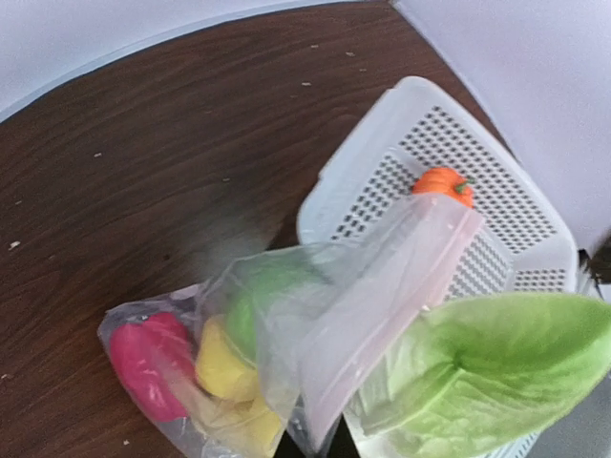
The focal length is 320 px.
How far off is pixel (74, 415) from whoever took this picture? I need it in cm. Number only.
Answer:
22.4
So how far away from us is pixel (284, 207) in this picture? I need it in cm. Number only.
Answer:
35.1
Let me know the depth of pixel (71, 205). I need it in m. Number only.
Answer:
0.275
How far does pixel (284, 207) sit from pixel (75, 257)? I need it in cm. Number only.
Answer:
23.4
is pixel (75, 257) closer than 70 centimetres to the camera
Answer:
yes
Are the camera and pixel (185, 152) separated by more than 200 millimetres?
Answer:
yes
